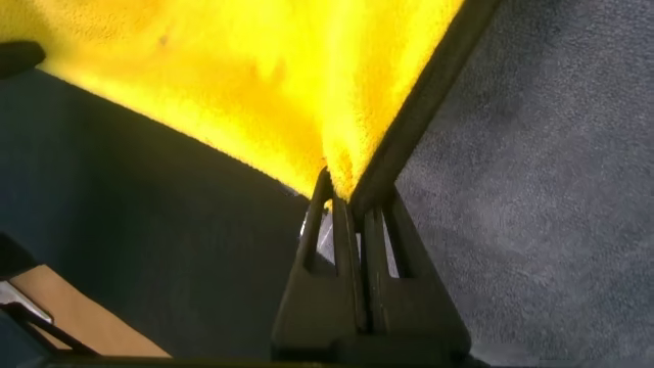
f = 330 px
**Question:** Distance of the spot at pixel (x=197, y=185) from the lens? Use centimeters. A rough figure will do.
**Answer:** 24 centimeters.

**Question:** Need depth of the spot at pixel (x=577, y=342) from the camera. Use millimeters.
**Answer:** 159 millimeters.

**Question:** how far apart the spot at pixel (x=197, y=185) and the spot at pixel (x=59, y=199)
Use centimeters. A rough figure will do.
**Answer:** 17 centimeters.

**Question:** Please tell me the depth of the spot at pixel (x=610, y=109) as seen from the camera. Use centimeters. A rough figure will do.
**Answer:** 14 centimeters.

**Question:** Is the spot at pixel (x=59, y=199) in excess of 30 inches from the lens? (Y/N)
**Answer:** N.

